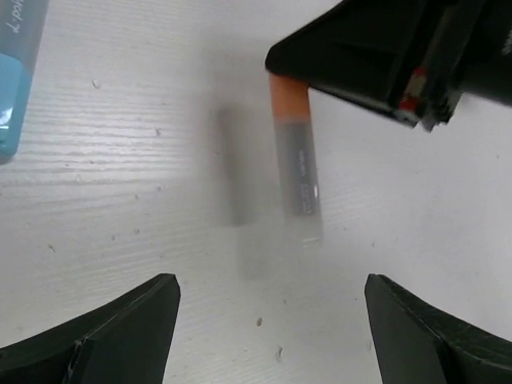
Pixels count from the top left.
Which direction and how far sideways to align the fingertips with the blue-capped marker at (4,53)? About 125 millimeters to the left, I think.
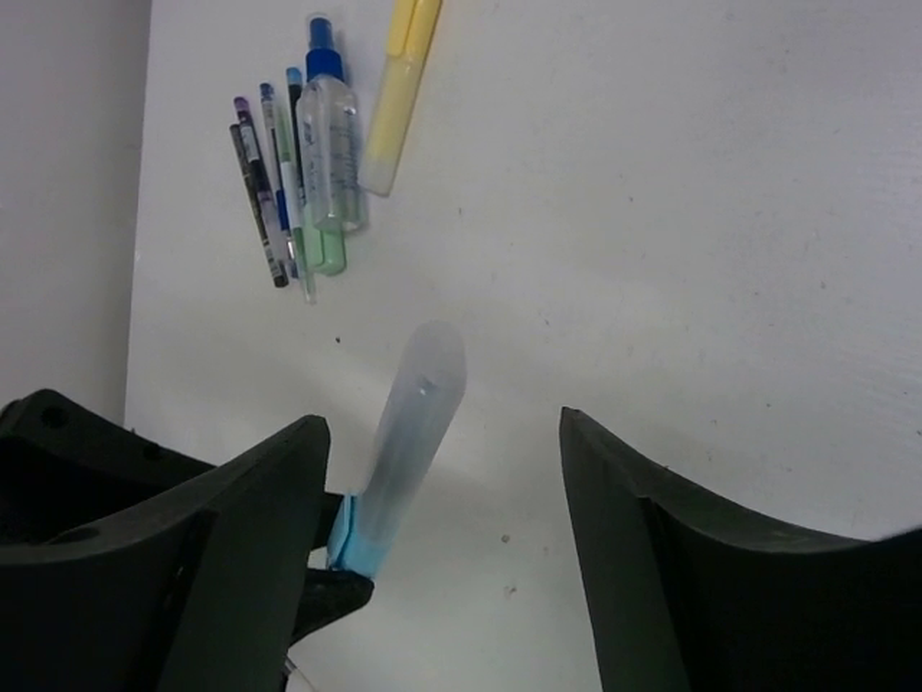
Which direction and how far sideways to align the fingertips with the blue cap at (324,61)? About 77 millimeters to the left, I think.
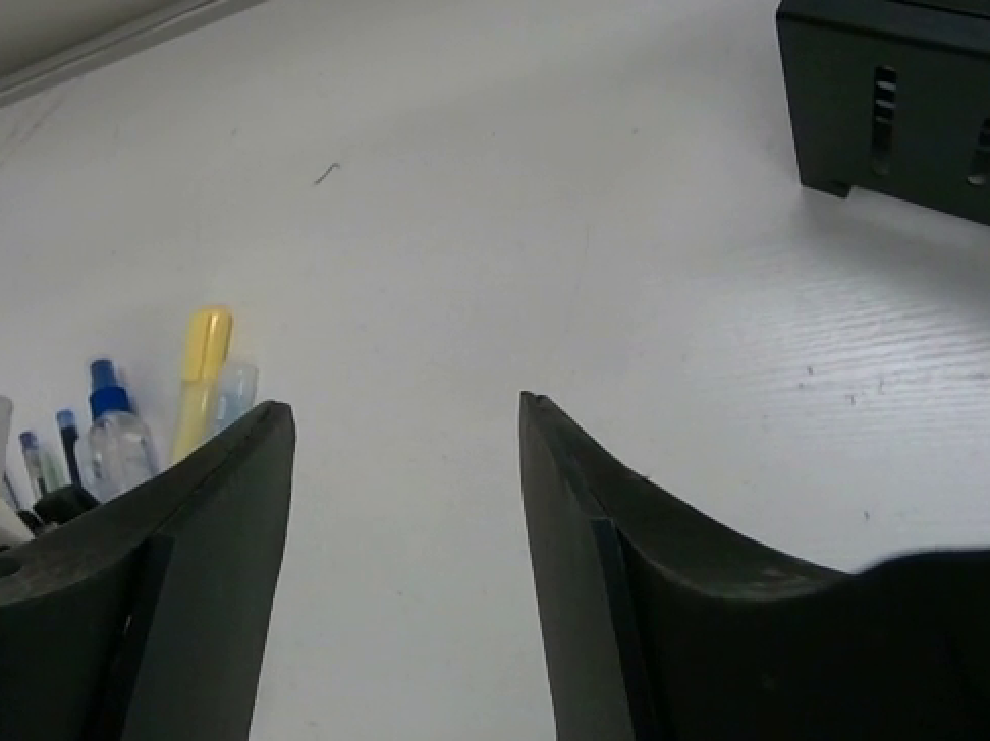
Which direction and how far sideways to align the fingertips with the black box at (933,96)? About 153 millimeters to the right, I think.
